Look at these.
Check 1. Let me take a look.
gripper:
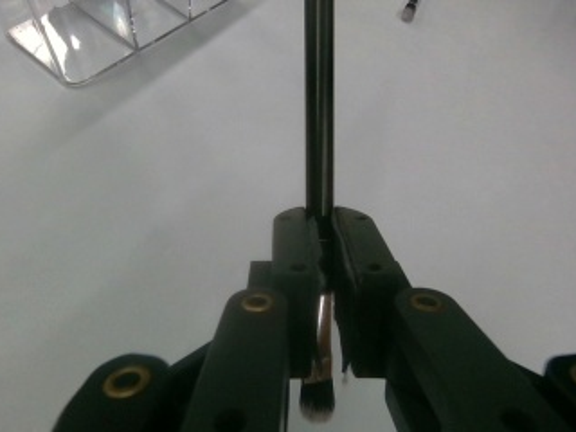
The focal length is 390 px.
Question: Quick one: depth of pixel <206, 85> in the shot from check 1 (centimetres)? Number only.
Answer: 21.7

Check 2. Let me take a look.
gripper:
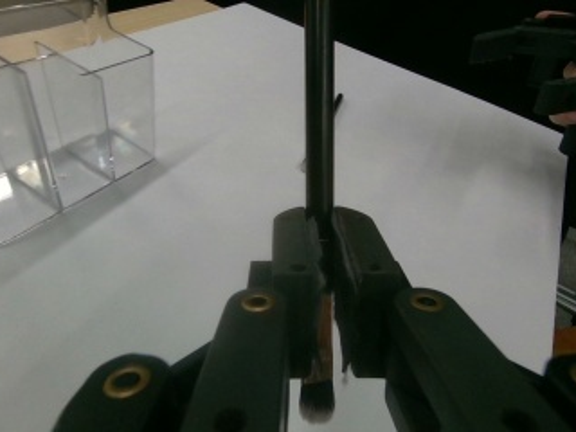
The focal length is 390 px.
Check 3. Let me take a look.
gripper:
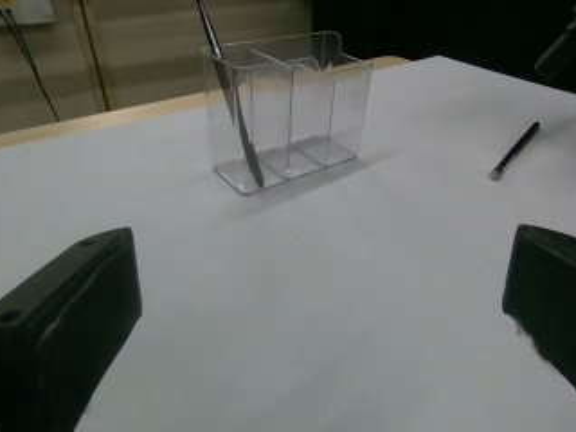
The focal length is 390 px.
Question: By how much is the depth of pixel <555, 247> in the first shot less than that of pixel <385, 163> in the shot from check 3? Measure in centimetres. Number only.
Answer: 16.0

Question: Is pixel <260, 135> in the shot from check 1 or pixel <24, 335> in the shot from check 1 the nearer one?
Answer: pixel <24, 335> in the shot from check 1

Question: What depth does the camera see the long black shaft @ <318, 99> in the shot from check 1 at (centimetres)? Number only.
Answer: 8.4

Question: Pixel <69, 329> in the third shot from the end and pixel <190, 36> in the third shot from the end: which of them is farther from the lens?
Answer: pixel <190, 36> in the third shot from the end

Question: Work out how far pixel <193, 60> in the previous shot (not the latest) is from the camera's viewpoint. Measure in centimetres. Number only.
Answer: 43.7

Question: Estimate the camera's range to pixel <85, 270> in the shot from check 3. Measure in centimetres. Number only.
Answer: 7.1

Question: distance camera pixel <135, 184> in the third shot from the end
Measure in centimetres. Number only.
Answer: 18.1

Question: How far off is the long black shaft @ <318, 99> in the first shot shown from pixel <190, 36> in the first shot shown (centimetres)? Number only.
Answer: 18.2

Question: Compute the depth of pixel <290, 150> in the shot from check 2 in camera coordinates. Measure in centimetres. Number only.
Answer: 35.0

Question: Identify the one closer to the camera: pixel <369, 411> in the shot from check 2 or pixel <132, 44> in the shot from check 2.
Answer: pixel <369, 411> in the shot from check 2

